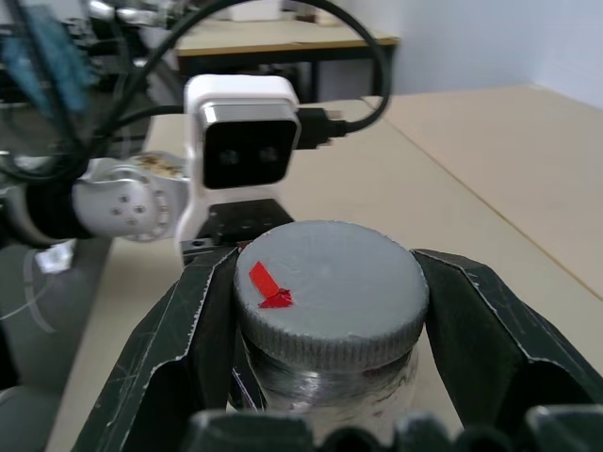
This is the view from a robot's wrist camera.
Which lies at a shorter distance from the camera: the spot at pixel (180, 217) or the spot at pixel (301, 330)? The spot at pixel (301, 330).
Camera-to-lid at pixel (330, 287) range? 85mm.
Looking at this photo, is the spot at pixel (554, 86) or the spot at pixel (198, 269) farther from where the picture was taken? The spot at pixel (554, 86).
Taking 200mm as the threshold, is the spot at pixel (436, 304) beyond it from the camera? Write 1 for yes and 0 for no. 0
